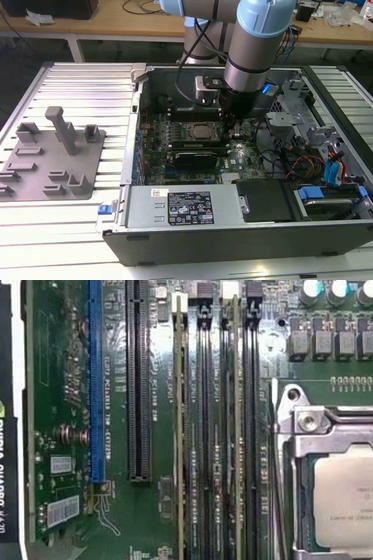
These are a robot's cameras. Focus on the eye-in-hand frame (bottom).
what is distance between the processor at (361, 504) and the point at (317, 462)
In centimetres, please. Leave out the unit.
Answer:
2.6
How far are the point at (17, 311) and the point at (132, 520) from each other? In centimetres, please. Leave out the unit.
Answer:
9.9
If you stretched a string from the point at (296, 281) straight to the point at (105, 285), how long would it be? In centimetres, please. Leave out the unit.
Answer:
8.5
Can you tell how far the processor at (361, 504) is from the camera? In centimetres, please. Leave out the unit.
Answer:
18.0
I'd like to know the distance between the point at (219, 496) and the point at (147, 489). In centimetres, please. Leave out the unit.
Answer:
3.1
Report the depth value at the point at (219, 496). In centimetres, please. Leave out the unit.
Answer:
18.7
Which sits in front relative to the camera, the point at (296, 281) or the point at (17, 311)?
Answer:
point at (17, 311)
